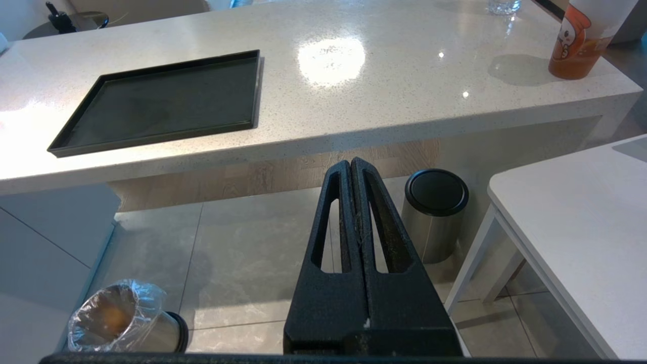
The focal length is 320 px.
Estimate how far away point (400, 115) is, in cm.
51.4
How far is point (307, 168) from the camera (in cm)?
160.1
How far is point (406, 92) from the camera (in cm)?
55.0
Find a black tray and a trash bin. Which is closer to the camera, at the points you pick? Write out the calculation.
Black tray: at (183, 100), depth ≈ 61.4 cm
Trash bin: at (436, 195), depth ≈ 105.0 cm
Depths: 61.4 < 105.0
Answer: black tray
